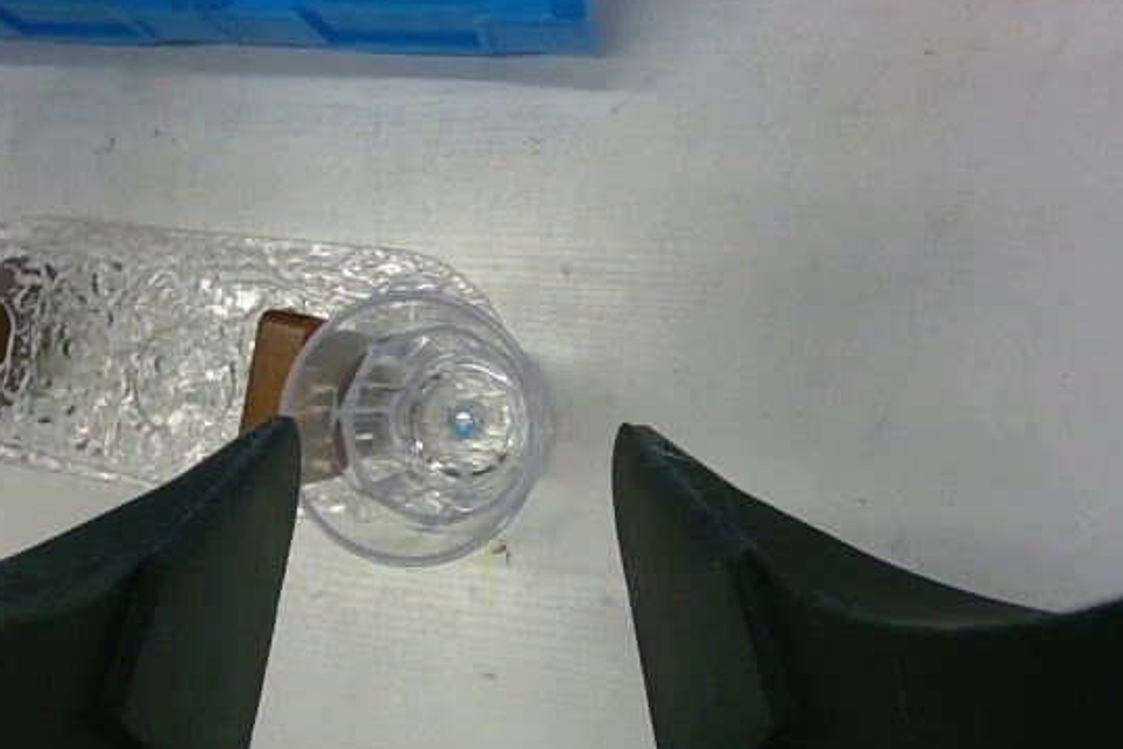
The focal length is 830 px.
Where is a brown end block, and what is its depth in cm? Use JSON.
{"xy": [285, 329], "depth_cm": 27.2}
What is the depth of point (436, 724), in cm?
33.4
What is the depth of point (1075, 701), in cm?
4.2
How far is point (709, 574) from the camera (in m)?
0.091
